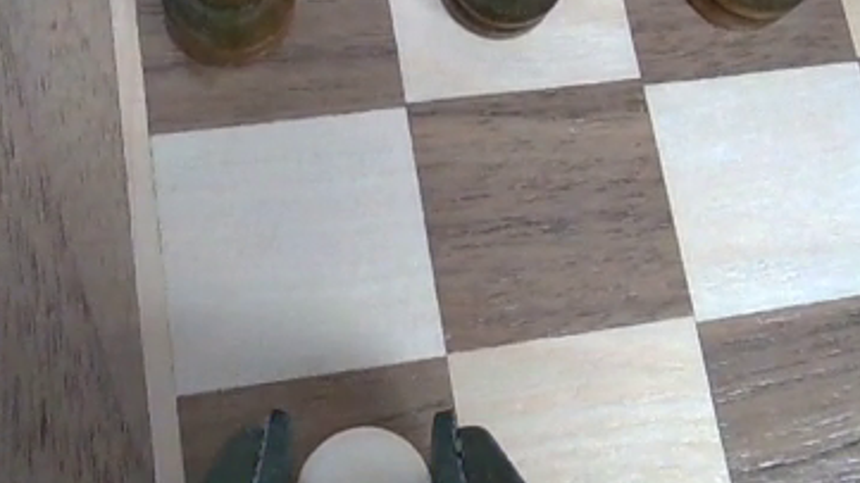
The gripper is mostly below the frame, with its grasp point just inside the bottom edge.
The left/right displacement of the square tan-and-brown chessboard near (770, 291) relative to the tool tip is 49 mm right.
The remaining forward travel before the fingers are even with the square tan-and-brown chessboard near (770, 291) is 23 mm.
